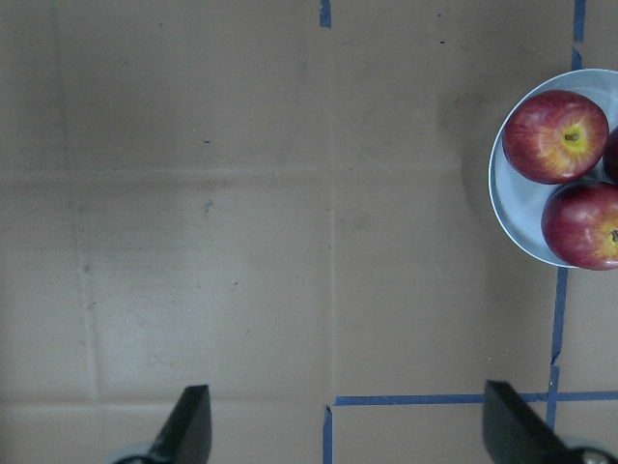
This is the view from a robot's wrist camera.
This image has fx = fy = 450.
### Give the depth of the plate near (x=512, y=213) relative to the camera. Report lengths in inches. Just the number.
17

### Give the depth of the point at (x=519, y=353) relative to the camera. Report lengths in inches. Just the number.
18

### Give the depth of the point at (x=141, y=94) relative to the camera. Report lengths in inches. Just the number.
17

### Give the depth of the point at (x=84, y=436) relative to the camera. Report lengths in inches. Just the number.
19

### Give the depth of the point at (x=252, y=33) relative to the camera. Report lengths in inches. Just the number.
16

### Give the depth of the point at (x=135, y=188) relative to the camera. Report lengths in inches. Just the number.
17

